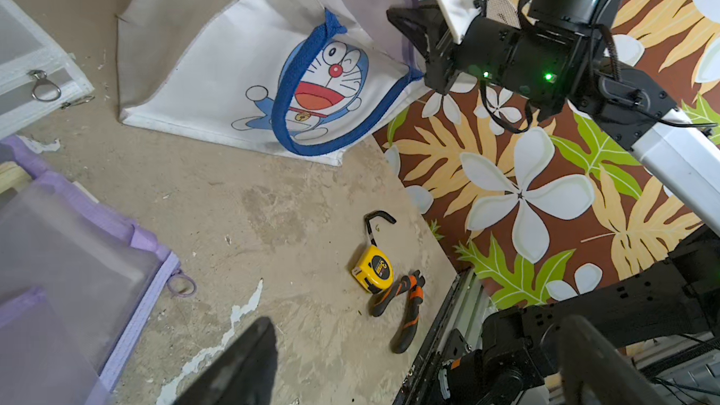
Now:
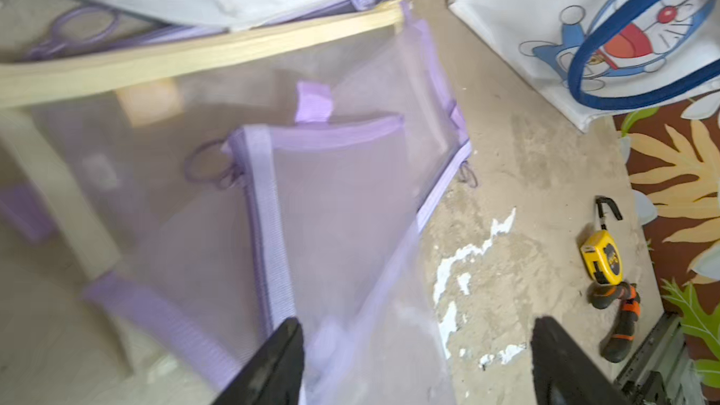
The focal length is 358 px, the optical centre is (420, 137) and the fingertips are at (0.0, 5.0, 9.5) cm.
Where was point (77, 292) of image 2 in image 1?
out of view
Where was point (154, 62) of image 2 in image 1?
out of view
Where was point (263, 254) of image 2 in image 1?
out of view
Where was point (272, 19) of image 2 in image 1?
out of view
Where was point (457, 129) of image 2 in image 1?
[149, 251]
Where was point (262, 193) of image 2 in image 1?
out of view
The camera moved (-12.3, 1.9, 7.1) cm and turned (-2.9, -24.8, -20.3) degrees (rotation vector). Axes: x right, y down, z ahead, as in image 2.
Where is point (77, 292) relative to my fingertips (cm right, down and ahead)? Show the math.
Same point in image 1: out of view, so can't triangulate
Depth: about 13.0 cm
Right of the camera: about -12.5 cm
Down from the camera: about 5.3 cm
From the fingertips = (right, down, depth) - fingertips = (-12.5, 5.3, 13.0) - (0.0, 5.0, 9.5) = (-12.5, 0.3, 3.5) cm
Between the fingers? no
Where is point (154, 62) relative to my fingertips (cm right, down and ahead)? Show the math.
Same point in image 1: out of view, so can't triangulate
Depth: about 15.2 cm
Right of the camera: about -11.3 cm
Down from the camera: about -3.0 cm
From the fingertips = (right, down, depth) - fingertips = (-11.3, -3.0, 15.2) - (0.0, 5.0, 9.5) = (-11.3, -8.0, 5.7) cm
Between the fingers? no
